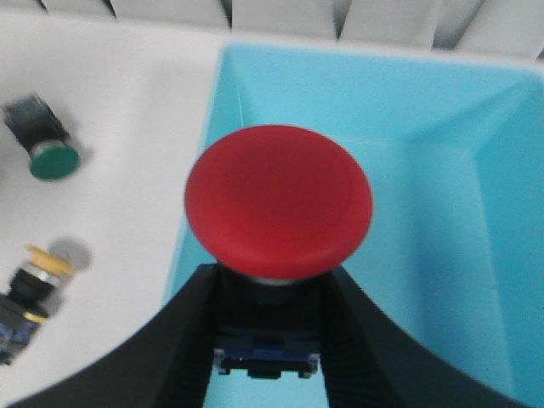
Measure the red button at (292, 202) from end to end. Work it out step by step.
Physical span: about 3.6 cm
Edges: (185, 202), (371, 202)
Span in the image = 371 - 185 = 186 px
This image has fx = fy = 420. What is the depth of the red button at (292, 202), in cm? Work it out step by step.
Distance from the camera = focal length * physical span / span in the image = 420 * 3.6 / 186 = 8.1 cm
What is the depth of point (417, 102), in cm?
34.2
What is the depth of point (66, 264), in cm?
30.8
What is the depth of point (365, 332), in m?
0.080
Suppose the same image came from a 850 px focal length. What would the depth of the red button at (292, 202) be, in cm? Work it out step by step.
Distance from the camera = focal length * physical span / span in the image = 850 * 3.6 / 186 = 16.5 cm
